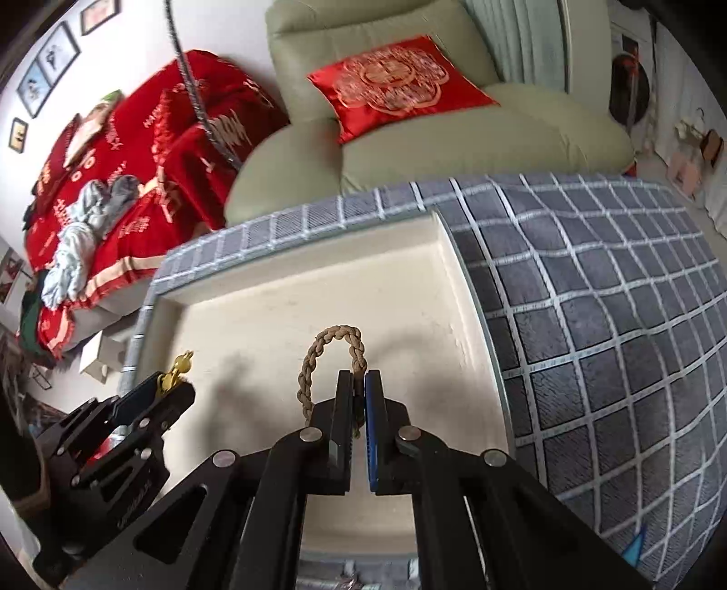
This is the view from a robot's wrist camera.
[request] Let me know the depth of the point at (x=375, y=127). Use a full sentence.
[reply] The point at (x=375, y=127) is at a depth of 55.3 cm.
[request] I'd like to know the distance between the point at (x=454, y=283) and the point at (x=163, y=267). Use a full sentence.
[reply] Measured in 3D, the distance from the point at (x=454, y=283) to the point at (x=163, y=267) is 37.4 cm.
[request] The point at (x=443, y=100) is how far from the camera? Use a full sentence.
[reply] Along the camera's viewing axis, the point at (x=443, y=100) is 50.6 cm out.
